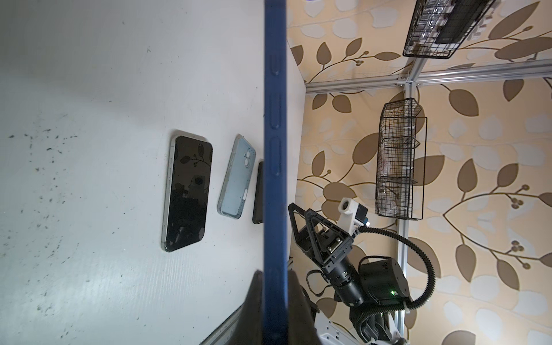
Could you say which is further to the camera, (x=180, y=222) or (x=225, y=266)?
(x=225, y=266)

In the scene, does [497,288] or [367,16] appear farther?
[497,288]

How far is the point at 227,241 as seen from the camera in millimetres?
386

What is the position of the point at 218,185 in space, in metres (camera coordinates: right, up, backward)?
(-0.104, -0.022, -0.349)

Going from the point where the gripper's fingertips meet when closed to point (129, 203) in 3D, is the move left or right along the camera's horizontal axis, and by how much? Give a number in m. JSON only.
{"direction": "left", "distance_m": 0.160}

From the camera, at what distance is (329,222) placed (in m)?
0.329

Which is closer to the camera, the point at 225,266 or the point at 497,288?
the point at 225,266

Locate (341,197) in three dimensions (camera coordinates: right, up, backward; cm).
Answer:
(27.9, -9.8, -81.5)

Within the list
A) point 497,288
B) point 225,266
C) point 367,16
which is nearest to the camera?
point 225,266

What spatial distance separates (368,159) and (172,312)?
0.781m

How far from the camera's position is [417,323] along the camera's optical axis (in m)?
0.664

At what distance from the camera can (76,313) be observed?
0.176 metres

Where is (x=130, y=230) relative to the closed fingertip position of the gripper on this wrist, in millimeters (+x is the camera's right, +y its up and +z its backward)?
(-160, -9, -120)

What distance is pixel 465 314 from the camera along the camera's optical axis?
624 mm

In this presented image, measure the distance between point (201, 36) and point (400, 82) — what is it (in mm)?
774

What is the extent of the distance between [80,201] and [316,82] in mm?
890

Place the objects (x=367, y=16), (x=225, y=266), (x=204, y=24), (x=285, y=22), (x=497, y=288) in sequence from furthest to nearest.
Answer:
(x=497, y=288) → (x=367, y=16) → (x=225, y=266) → (x=204, y=24) → (x=285, y=22)

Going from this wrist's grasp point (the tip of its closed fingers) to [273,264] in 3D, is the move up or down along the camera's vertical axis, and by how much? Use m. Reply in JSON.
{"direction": "up", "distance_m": 0.023}

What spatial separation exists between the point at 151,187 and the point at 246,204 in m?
0.238

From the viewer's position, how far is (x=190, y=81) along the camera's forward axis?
0.275 meters

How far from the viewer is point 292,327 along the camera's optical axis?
2.40 inches

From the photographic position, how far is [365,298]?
1.178 feet

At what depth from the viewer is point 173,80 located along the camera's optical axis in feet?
0.823

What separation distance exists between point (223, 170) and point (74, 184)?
20.7cm

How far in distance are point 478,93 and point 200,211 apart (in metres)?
0.978

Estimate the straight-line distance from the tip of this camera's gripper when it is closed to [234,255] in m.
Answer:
0.348

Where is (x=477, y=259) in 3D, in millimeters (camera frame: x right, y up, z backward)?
(665, -267, -630)
